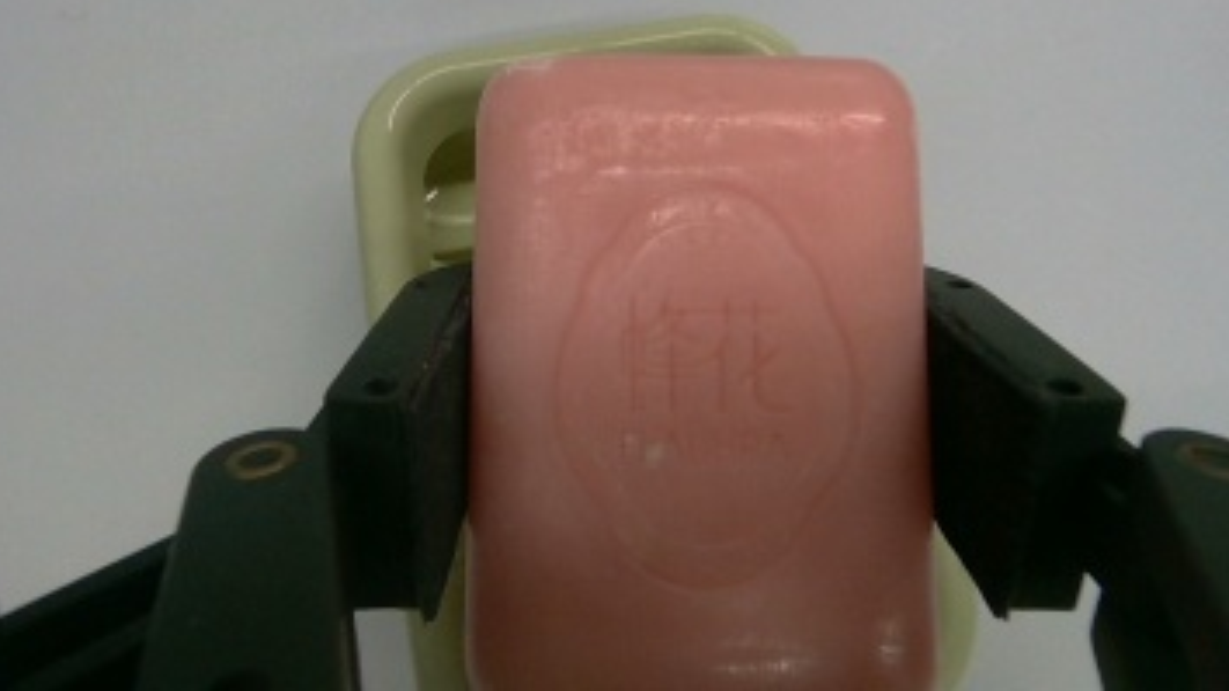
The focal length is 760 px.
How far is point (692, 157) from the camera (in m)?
0.081
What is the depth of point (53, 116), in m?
0.161
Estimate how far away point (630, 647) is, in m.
0.077
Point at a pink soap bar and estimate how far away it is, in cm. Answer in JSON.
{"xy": [703, 463], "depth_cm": 7.8}
